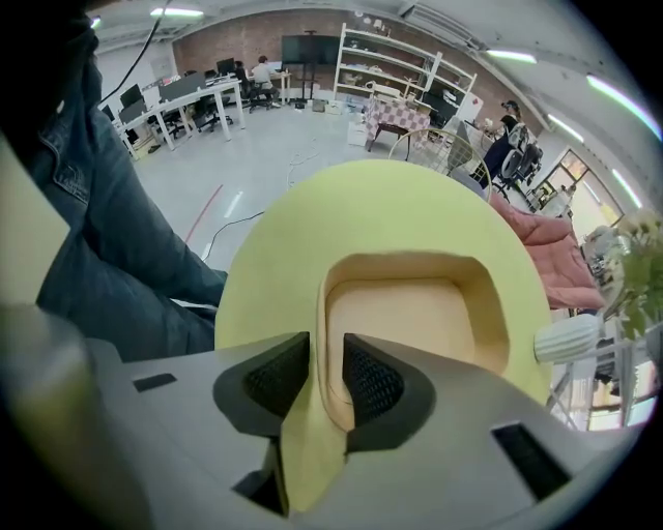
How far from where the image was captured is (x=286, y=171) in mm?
1379

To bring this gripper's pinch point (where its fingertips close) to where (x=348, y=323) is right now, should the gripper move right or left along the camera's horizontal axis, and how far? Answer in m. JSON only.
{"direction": "right", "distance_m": 0.025}

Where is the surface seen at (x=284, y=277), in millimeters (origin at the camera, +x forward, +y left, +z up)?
(144, 39, -17)

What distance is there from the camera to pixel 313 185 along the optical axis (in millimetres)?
213

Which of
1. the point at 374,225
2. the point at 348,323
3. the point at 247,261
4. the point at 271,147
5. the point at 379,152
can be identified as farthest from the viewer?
the point at 379,152

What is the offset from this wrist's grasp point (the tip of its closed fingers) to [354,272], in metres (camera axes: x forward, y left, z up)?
(0.025, -0.031, 0.042)

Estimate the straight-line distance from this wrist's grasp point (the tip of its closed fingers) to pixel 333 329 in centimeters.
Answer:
2.1

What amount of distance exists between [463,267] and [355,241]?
0.383 feet

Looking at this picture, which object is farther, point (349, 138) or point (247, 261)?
point (349, 138)

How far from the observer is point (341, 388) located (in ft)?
0.326

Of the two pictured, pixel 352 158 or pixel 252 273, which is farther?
pixel 352 158

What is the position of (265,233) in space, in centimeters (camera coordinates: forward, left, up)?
(16.7, 6.7, 2.9)

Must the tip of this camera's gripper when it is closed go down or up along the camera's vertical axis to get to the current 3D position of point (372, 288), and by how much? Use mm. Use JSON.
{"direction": "up", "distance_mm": 28}

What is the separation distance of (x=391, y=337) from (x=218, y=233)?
1.204 meters

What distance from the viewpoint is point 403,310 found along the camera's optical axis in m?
0.130

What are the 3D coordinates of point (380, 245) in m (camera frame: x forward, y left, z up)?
(0.173, -0.062, 0.016)

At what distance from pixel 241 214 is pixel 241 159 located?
89.4 cm

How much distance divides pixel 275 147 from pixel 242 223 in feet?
4.063

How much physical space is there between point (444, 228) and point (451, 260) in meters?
0.111

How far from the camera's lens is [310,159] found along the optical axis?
1530 millimetres

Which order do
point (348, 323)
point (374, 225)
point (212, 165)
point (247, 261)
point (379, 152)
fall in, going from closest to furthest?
point (348, 323) < point (247, 261) < point (374, 225) < point (212, 165) < point (379, 152)

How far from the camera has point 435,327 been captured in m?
0.131

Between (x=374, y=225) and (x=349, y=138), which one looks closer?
(x=374, y=225)

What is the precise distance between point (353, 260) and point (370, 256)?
0.014 metres

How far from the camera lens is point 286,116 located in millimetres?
2303

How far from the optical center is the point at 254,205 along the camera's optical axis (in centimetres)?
112.7

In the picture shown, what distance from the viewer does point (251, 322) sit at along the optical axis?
12.1cm
